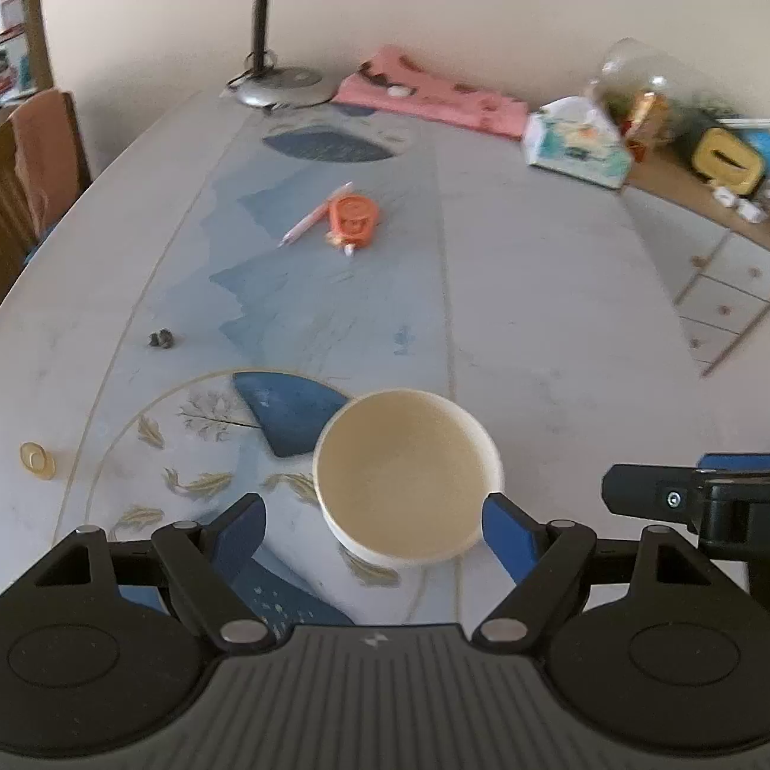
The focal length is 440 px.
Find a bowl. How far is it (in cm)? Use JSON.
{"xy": [407, 469], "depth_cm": 28.9}
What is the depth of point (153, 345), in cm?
35.2
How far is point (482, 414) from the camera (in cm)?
35.5
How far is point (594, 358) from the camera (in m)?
0.405
